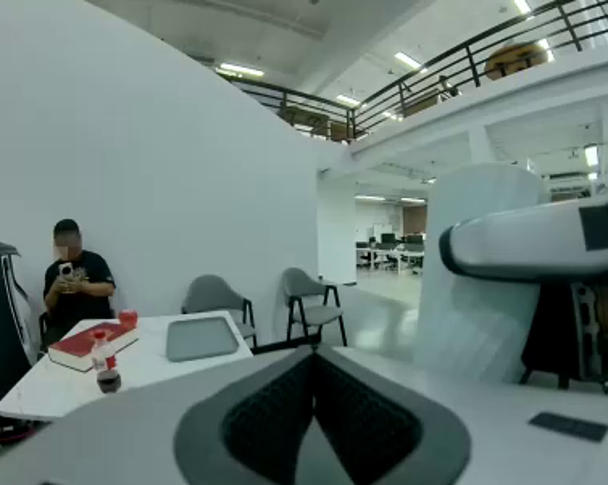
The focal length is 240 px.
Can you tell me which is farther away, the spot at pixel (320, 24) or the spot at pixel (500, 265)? spot at pixel (320, 24)
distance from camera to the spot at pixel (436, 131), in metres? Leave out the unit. 2.88
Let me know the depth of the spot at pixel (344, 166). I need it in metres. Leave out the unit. 4.33
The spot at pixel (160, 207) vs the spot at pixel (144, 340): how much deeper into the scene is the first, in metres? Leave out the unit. 0.91
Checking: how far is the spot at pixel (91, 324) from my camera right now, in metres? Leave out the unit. 0.84
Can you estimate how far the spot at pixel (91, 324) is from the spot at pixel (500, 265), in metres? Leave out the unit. 1.30
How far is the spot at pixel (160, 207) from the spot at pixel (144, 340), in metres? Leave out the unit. 1.21
